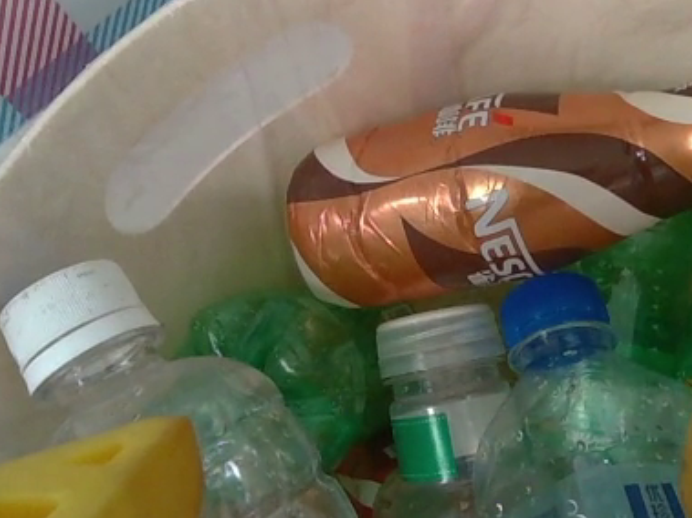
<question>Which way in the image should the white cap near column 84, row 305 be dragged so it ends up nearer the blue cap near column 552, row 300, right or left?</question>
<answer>right</answer>
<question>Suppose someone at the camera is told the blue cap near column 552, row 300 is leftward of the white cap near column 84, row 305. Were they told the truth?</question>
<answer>no</answer>
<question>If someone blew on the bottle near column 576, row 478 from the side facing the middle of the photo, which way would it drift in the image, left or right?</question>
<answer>right</answer>
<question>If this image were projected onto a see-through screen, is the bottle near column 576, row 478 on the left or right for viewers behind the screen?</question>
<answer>left</answer>
